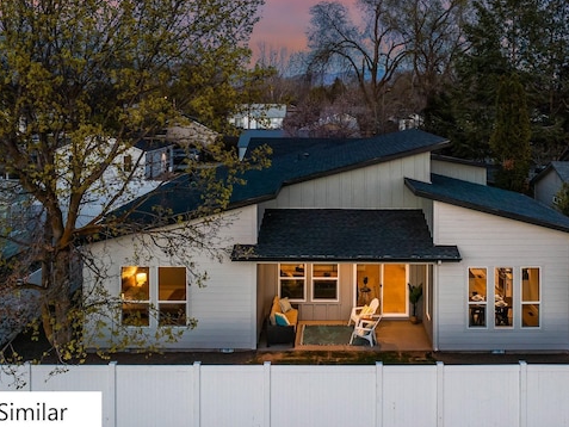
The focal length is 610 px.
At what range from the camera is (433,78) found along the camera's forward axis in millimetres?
51062

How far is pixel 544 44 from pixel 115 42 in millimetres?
36096

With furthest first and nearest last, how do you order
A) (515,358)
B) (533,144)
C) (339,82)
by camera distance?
(339,82), (533,144), (515,358)

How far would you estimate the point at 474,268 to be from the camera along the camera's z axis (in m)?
13.8

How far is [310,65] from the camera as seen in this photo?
167 feet

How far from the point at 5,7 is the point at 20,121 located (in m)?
1.86

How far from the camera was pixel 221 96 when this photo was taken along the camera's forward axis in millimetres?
10733

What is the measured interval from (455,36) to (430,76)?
386 centimetres

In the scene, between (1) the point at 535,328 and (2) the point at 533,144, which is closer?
(1) the point at 535,328

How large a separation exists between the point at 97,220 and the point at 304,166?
8.45m

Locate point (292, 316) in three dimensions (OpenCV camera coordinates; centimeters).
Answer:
(21, 258, 1521)

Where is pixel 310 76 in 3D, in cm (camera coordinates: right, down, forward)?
(225, -1162, 5170)

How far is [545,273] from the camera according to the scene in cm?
1357

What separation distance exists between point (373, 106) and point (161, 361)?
3891cm

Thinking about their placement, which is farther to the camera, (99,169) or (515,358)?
(515,358)

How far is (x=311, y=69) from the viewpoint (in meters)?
51.1

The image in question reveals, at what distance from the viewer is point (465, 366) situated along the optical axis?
366 inches

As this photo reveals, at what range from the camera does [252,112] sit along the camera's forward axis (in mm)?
11557

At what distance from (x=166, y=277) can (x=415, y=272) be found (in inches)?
267

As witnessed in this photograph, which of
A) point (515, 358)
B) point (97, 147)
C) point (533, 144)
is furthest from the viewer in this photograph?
point (533, 144)

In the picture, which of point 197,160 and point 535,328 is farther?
point 535,328

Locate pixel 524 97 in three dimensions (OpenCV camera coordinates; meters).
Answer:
(12.47, -6.05, 31.15)

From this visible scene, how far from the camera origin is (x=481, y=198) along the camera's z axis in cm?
1546
